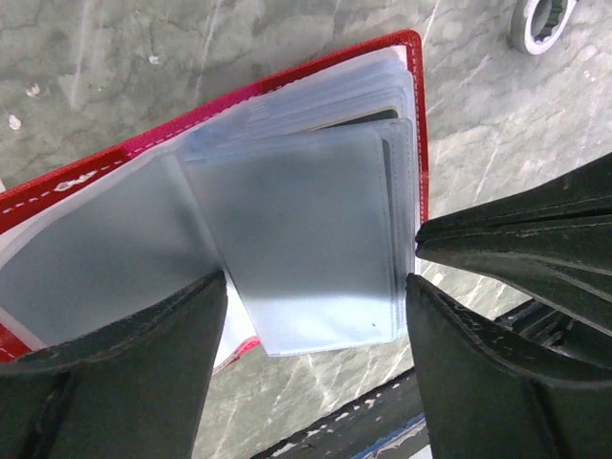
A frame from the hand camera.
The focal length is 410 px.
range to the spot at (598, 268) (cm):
9.2
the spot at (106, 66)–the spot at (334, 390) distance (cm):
19.8
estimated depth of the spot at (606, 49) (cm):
21.0
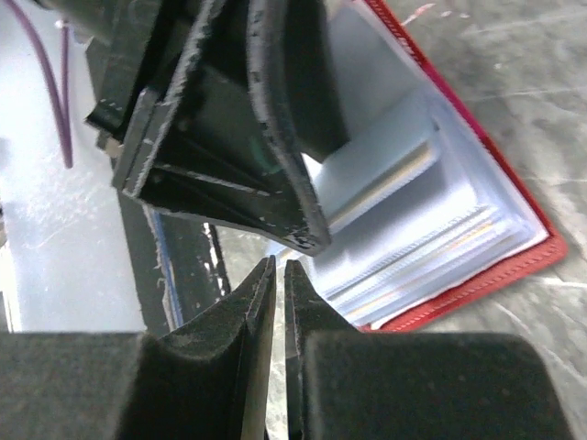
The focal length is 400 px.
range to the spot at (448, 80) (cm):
18.2
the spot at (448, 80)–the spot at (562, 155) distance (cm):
5.9
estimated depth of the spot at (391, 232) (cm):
17.1
